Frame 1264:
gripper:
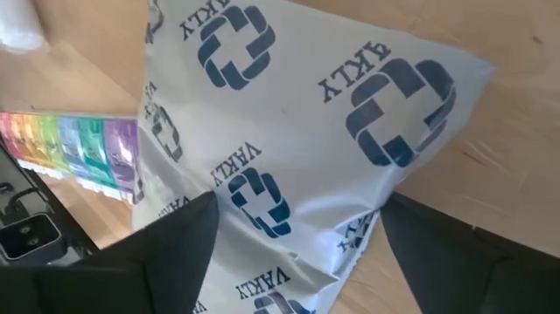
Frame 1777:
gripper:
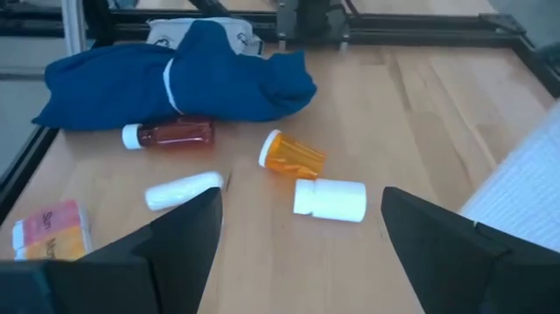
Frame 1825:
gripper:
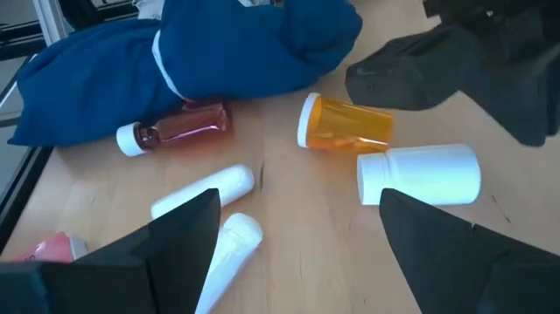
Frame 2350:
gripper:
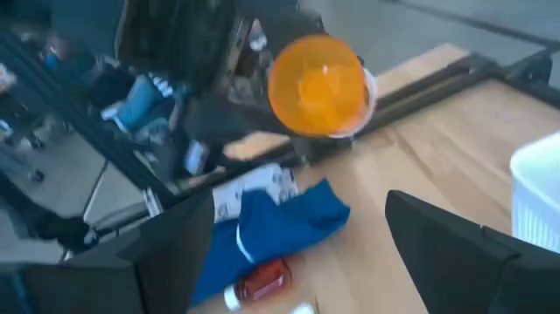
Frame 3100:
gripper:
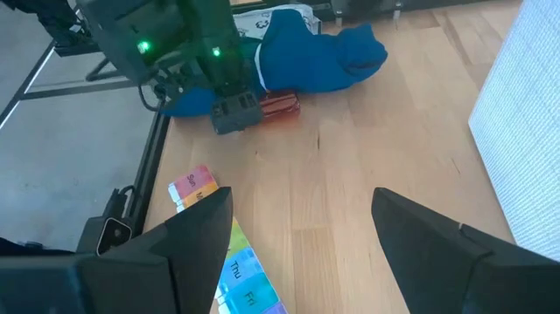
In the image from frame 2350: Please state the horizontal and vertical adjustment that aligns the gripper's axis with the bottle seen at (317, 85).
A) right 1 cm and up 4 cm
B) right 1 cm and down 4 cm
A
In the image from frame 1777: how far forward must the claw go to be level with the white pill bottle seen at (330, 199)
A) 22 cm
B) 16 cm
B
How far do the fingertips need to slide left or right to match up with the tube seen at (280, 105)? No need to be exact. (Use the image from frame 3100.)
left 1 cm
